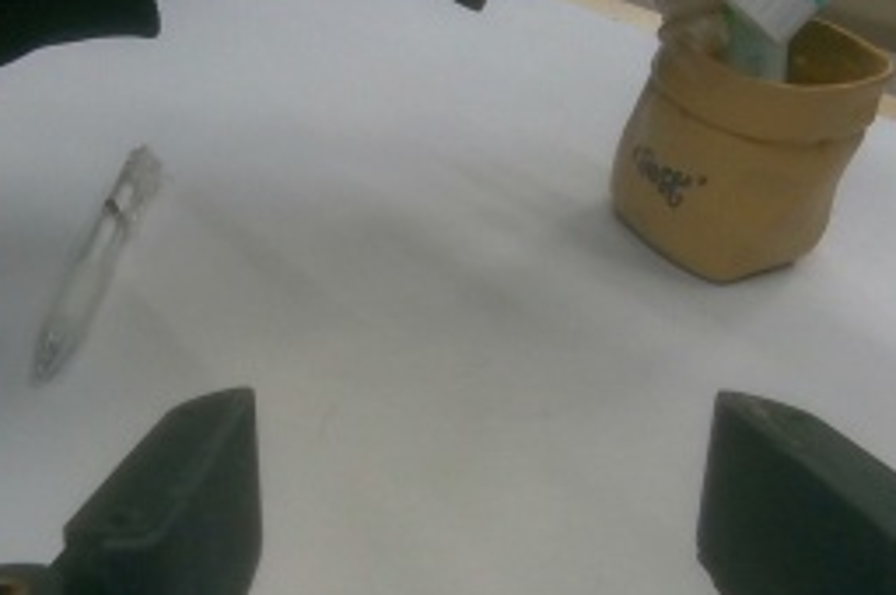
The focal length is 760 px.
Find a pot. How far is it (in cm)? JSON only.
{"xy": [740, 169], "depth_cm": 25.8}
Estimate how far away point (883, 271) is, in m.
0.30
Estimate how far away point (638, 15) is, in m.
0.52
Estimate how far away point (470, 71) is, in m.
0.43
